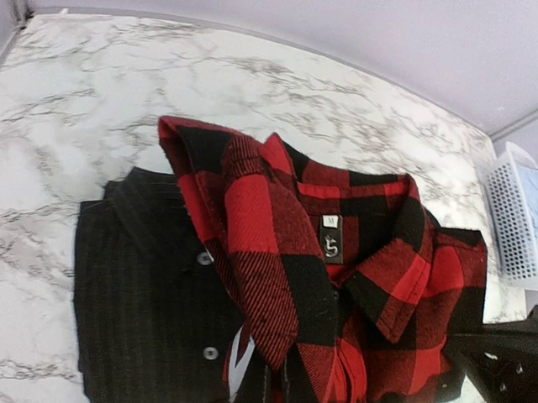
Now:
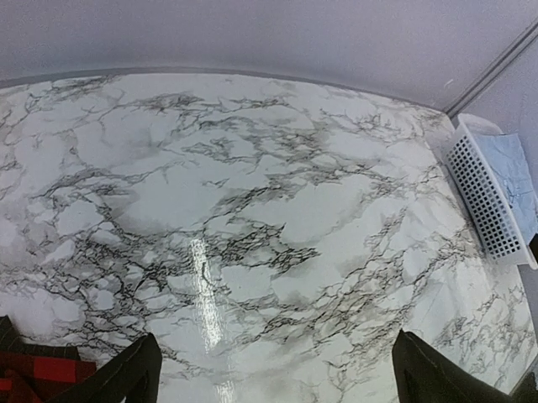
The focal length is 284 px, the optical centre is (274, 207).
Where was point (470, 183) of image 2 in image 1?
[503, 206]
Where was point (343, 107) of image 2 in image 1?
[409, 111]
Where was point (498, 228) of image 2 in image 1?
[520, 253]
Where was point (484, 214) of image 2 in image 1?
[510, 237]
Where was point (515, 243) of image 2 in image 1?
[532, 270]
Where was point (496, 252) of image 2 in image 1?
[513, 274]
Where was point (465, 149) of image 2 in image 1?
[506, 174]
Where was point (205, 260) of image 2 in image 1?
hidden
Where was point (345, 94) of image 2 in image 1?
[411, 98]
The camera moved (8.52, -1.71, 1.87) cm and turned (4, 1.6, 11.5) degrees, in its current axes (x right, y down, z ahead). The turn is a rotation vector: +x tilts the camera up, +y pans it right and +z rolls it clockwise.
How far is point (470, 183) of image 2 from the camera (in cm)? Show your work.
In image 1: (503, 206)
Lens distortion: too large to triangulate
Depth by eye ≈ 48.1 cm
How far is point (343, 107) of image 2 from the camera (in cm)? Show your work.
In image 1: (409, 111)
Lens distortion: too large to triangulate
Depth by eye ≈ 50.2 cm
